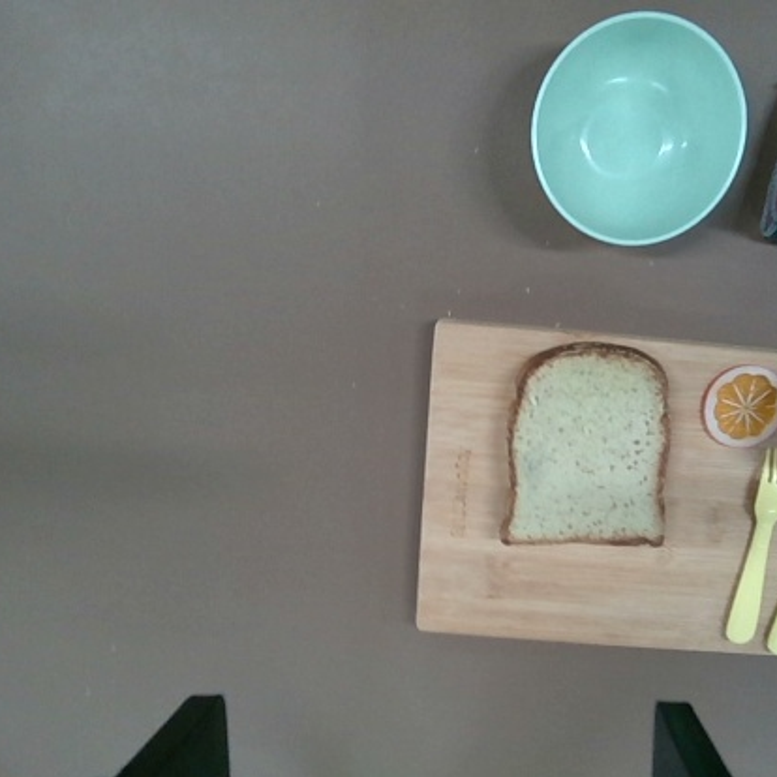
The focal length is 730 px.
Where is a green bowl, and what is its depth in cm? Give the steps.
Position in the image: (637, 117)
Opposite edges: (532, 128), (746, 128)
Apparent size = 746 - 532 = 214 px
Physical size ≈ 11.9 cm
Depth = focal length × physical size / apparent size = 730 × 11.9 / 214 = 40.6 cm
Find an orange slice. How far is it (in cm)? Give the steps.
Position in the image: (746, 395)
Opposite edges: (744, 366), (744, 445)
Apparent size = 445 - 366 = 79 px
Physical size ≈ 5.5 cm
Depth = focal length × physical size / apparent size = 730 × 5.5 / 79 = 50.8 cm
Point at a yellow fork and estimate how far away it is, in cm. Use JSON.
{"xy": [776, 492], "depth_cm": 51.0}
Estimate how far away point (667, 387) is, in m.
0.493
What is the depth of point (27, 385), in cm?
50.1
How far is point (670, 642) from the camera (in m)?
0.567
